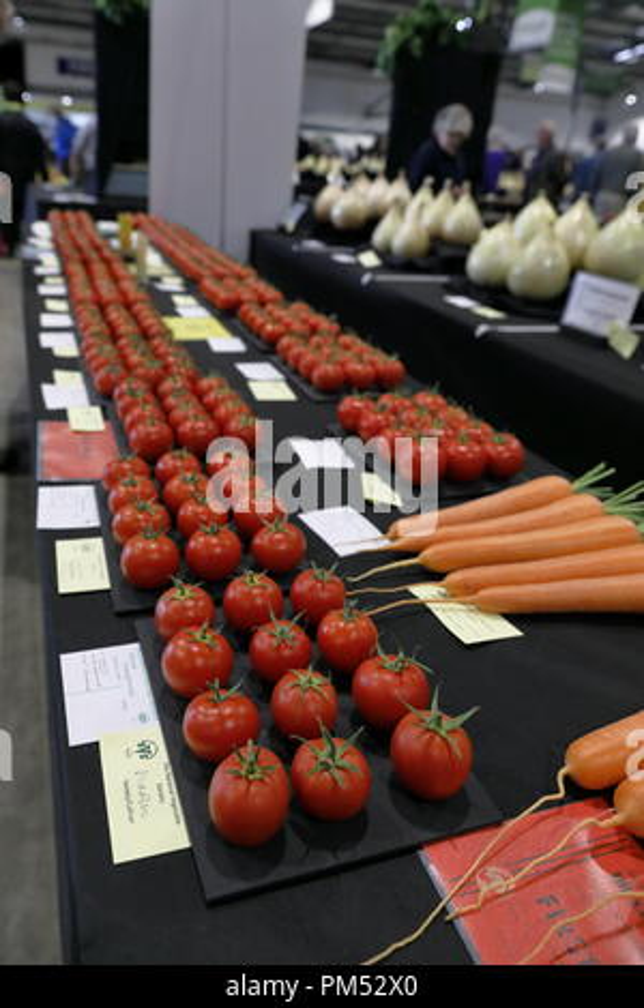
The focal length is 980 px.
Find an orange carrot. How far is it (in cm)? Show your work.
Location: (501, 502)
Edge pixels: (387, 532), (612, 472)
Span in the image = √((612 - 387)² + (532 - 472)²) = 233 px
Real span ≈ 24.1 cm
Distance from the camera = focal length × real span / span in the image = 980 × 24.1 / 233 = 101.4 cm
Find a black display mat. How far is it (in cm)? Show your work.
Location: (299, 831)
Edge pixels: (170, 758), (492, 822)
Span in the image = √((492 - 170)² + (822 - 758)²) = 328 px
Real span ≈ 21.0 cm
Distance from the camera = focal length × real span / span in the image = 980 × 21.0 / 328 = 62.7 cm
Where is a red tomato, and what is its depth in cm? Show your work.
Location: (250, 796)
Edge pixels: (243, 846), (254, 745)
Span in the image = √((254 - 243)² + (846 - 745)²) = 102 px
Real span ≈ 6.2 cm
Distance from the camera = focal length × real span / span in the image = 980 × 6.2 / 102 = 59.6 cm
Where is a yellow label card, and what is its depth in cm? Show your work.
Location: (140, 796)
Edge pixels: (129, 732), (151, 856)
Span in the image = √((151 - 129)² + (856 - 732)²) = 126 px
Real span ≈ 8.3 cm
Distance from the camera = focal length × real span / span in the image = 980 × 8.3 / 126 = 64.6 cm
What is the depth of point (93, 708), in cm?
71.4
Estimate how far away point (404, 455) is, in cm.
107.8
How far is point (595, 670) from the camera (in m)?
0.810
